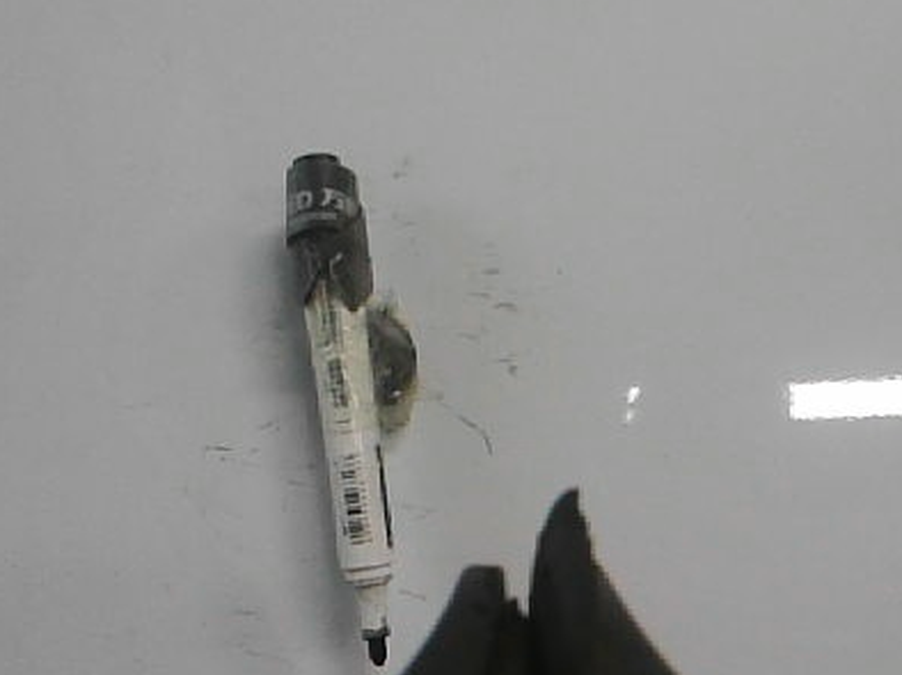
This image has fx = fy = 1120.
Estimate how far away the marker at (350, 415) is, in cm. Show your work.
Physical size ≈ 13.3 cm
Opposite edges: (316, 154), (382, 662)
Apparent size = √((382 - 316)² + (662 - 154)²) = 512 px
Distance = focal length · physical size / apparent size = 1120 · 13.3 / 512 = 29.1 cm
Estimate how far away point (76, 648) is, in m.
0.321
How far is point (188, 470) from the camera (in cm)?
32.9
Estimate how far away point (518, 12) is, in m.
0.345
